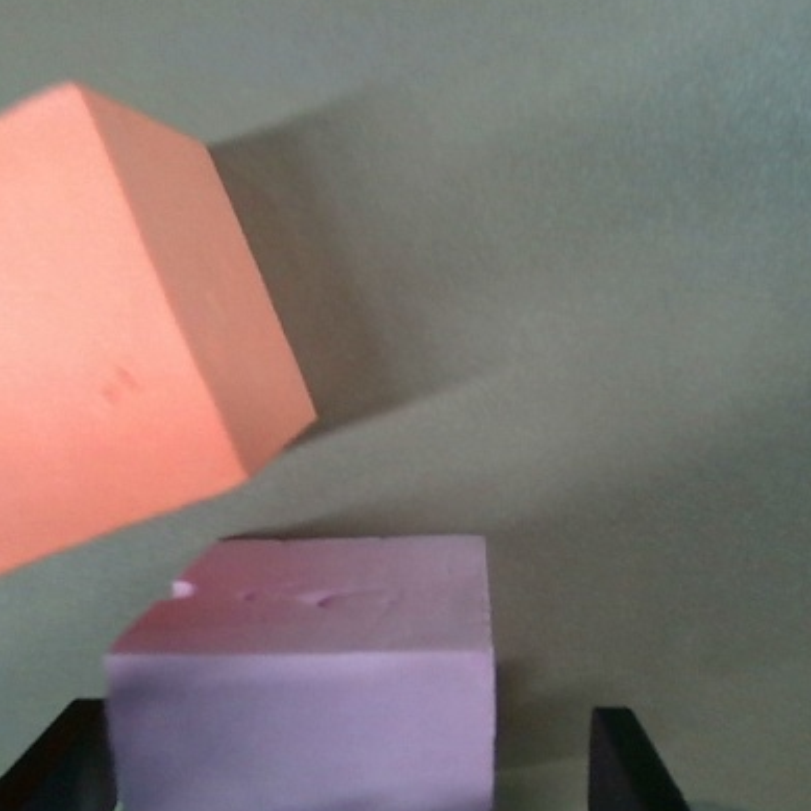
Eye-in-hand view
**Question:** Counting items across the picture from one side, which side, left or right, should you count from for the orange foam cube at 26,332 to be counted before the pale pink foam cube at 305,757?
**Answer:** Left

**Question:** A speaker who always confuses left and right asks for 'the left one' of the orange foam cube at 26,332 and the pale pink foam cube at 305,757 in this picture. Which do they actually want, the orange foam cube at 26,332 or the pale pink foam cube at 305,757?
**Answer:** The pale pink foam cube

